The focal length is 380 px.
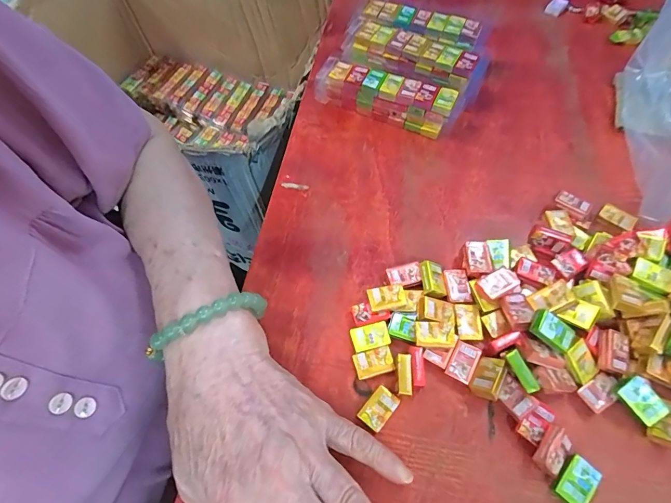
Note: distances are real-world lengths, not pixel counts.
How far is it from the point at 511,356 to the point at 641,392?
0.08 metres

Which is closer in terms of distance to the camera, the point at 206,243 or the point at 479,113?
the point at 206,243

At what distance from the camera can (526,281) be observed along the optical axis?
26.9 centimetres

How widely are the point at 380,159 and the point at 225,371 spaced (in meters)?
0.23

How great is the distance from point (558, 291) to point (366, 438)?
15.3 cm

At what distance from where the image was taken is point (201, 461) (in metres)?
0.19

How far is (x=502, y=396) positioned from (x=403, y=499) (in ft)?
0.28

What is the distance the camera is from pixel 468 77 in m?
0.35

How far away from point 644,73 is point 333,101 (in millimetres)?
291

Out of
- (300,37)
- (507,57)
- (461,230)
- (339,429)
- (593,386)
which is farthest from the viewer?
(300,37)

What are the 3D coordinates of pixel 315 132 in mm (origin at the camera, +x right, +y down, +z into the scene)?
(-19, -116, 366)

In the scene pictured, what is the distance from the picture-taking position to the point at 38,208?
21.1cm

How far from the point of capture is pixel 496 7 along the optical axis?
0.50 m

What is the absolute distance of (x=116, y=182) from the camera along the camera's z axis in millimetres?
262

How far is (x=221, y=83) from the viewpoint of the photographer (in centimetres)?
81.8

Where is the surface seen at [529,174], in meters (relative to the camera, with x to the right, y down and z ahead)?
(0.172, -0.068, 0.332)

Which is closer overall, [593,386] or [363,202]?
[593,386]

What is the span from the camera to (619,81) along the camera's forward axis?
0.38 m

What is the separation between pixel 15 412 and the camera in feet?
0.70

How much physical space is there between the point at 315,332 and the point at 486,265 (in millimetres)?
133

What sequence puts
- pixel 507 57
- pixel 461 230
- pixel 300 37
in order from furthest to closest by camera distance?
pixel 300 37
pixel 507 57
pixel 461 230

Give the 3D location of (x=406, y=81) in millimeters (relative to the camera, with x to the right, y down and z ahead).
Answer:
(65, -156, 346)

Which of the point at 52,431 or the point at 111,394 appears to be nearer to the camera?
the point at 52,431
